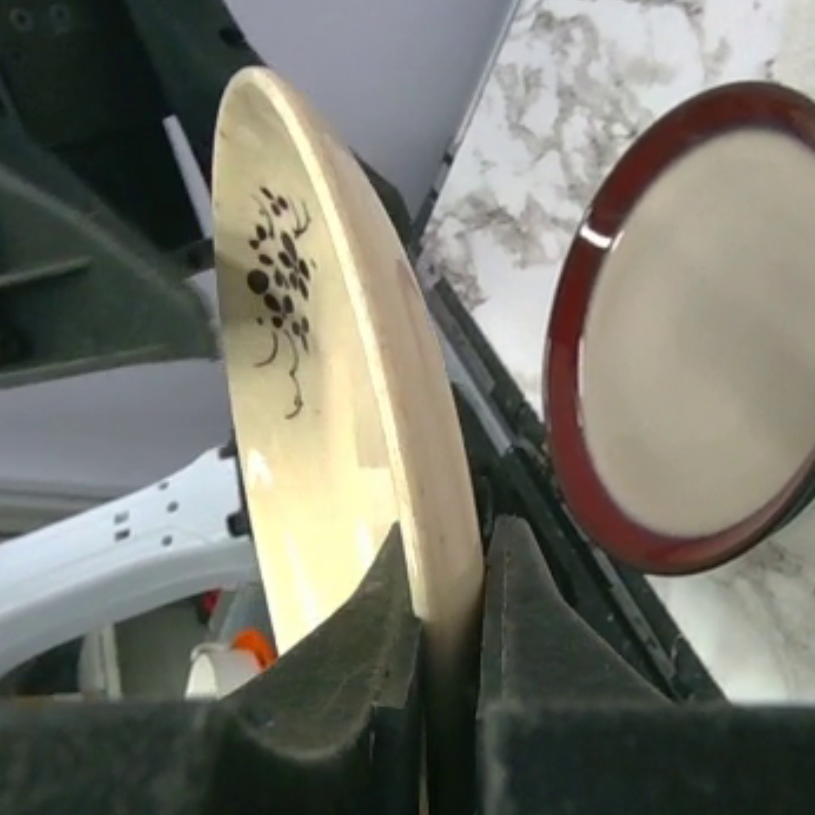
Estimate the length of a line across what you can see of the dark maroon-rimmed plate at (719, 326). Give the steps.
True span: about 19.4 cm
Edge pixels: (639, 569), (798, 93)
Span in pixels = sqrt((798 - 639)^2 + (569 - 93)^2) = 502 px
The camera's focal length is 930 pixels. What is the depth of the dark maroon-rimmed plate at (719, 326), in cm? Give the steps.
Distance from the camera = focal length * true span / span in pixels = 930 * 19.4 / 502 = 35.9 cm
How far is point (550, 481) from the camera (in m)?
0.51
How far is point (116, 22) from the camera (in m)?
0.25
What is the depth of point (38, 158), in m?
0.20
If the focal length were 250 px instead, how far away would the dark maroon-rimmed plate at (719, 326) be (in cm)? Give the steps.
Distance from the camera = focal length * true span / span in pixels = 250 * 19.4 / 502 = 9.7 cm
